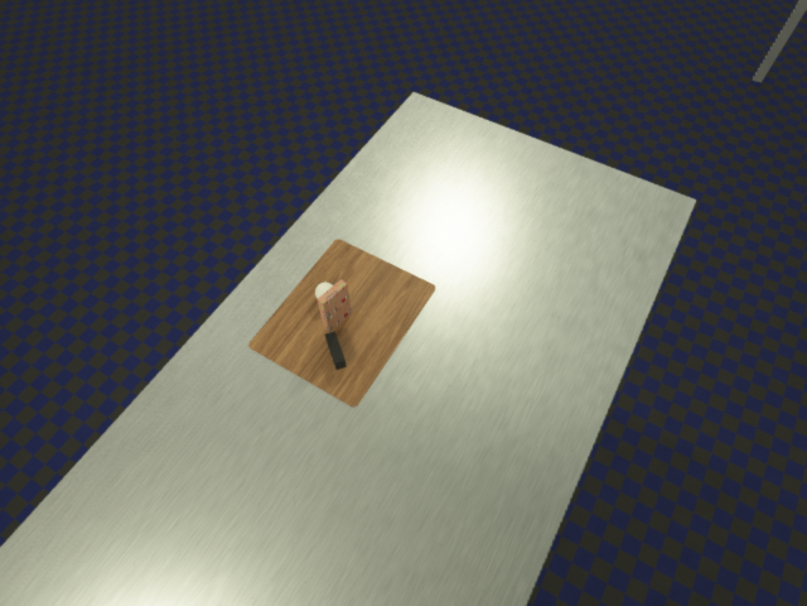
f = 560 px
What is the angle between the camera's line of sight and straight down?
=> Roughly 32 deg
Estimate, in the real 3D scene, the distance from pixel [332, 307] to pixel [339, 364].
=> Roughly 11 cm
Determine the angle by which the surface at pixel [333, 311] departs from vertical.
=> Roughly 0 deg
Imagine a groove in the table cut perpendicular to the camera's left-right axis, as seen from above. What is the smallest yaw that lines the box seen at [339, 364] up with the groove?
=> Roughly 21 deg
